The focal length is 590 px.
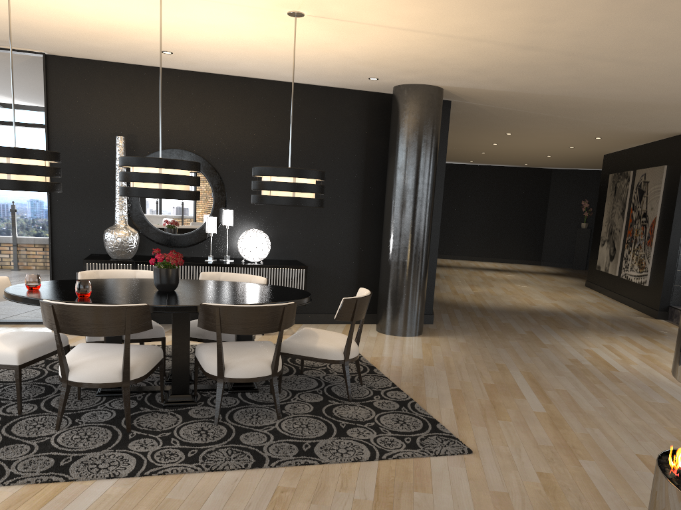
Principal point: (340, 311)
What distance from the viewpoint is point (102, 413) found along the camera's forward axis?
3.83m

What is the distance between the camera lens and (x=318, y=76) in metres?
6.12

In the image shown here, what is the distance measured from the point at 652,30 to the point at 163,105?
14.9ft

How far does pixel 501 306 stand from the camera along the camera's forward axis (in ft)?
30.3

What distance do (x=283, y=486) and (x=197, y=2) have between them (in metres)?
3.22

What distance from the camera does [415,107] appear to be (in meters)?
6.23

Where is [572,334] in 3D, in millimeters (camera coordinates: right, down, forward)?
(2915, 292, 7385)

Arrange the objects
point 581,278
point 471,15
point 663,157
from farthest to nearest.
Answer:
point 581,278 → point 663,157 → point 471,15

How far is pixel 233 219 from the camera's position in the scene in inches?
260

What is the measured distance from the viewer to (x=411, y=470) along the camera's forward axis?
10.9 feet

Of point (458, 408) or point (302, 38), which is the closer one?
point (458, 408)

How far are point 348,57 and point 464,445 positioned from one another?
3552mm

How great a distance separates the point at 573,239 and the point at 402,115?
38.6ft

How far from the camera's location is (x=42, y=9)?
4.34 meters

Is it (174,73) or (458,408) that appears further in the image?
(174,73)

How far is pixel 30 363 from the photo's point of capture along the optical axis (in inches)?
149

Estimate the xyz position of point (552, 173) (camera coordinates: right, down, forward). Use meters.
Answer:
(5.93, -3.86, 16.45)

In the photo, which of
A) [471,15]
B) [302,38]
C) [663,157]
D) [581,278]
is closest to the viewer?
[471,15]

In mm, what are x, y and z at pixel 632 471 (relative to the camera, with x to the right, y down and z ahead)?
(1723, 951, 3469)

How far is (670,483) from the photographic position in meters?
2.15

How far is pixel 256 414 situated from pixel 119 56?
3.99 metres

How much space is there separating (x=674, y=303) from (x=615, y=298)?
187 cm

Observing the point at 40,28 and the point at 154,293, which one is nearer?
the point at 154,293
